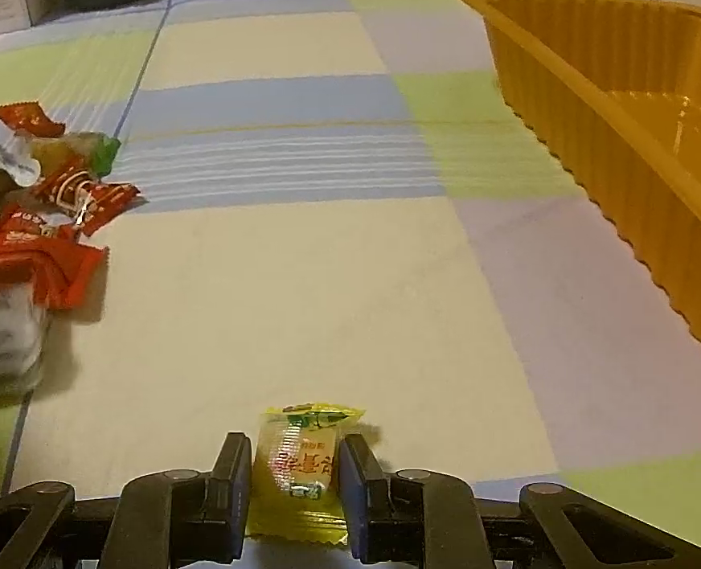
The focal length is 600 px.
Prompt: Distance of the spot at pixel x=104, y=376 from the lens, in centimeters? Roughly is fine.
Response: 20

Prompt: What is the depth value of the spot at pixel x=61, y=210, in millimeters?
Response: 258

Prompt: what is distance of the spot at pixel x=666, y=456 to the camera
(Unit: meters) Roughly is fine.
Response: 0.17

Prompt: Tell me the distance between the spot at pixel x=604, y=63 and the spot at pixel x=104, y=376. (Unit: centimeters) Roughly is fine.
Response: 35

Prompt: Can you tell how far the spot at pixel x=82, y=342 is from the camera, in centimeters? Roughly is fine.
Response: 21

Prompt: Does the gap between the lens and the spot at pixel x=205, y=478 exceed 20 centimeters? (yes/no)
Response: No.

